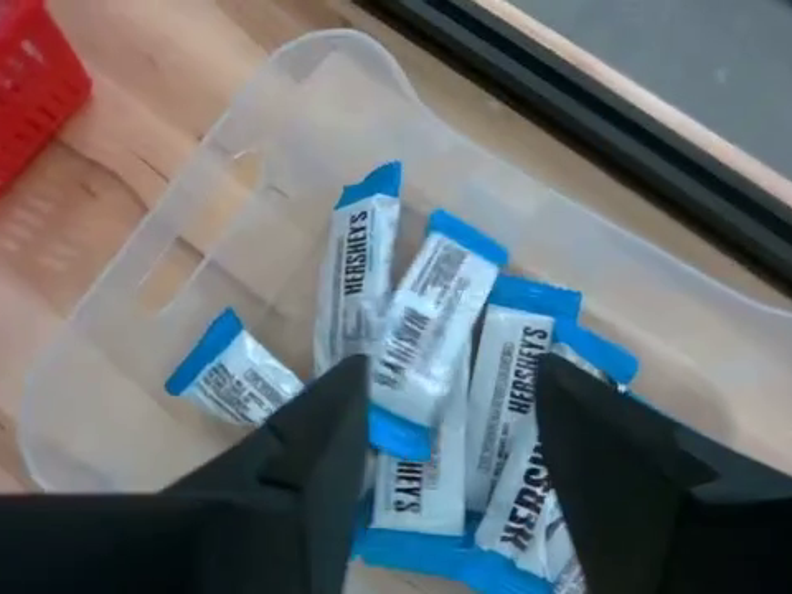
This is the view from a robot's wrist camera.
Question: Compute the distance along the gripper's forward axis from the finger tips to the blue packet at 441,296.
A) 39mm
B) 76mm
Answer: B)

